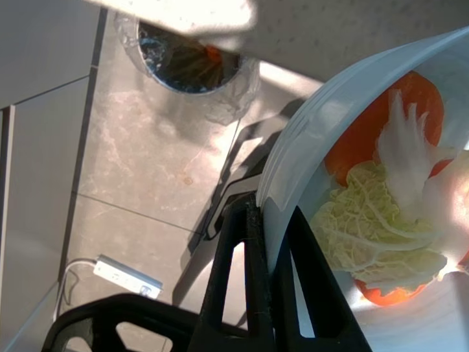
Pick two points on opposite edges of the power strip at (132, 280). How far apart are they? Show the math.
True span ~ 20.9 cm
Edges: (96, 263), (159, 293)
Span in pixels = sqrt((159 - 96)**2 + (293 - 263)**2) = 70 px
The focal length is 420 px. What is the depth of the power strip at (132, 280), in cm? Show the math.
Depth = focal length * true span / span in pixels = 420 * 20.9 / 70 = 125.4 cm
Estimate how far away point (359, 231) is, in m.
0.178
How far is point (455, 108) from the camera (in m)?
0.186
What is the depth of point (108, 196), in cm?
117.4
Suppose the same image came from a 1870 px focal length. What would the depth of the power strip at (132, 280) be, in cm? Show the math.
Depth = focal length * true span / span in pixels = 1870 * 20.9 / 70 = 558.3 cm
